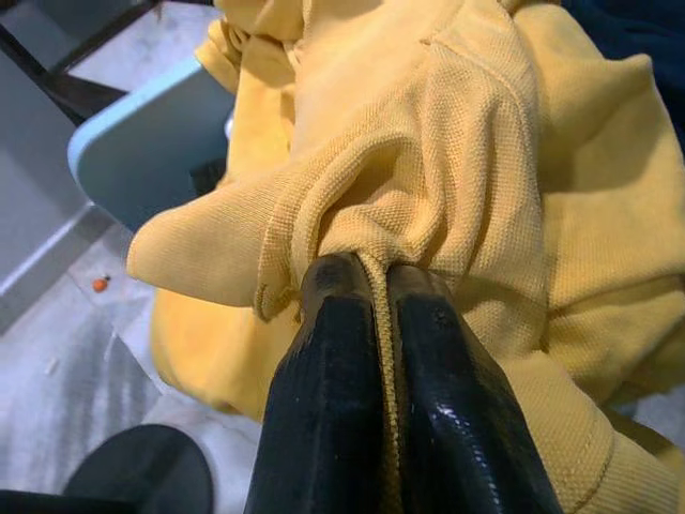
- How far off is the spot at column 573, row 470 from whoever took this picture?
- 3.2 in
- Guess how far the spot at column 180, row 282 is from the lens.
- 5.2 in
- How far into the scene is the spot at column 600, row 228, counting from the camera?
- 5.1 in
- Is the spot at column 260, row 147 in excess of 5 in from the lens? Answer yes or no.
- yes
- Is the spot at column 201, row 99 nearer to the point the photo was taken from than the spot at column 611, row 433? Answer yes or no.
- no
- Straight-line distance, the spot at column 180, row 282 to the spot at column 201, row 99?
- 9.6 in
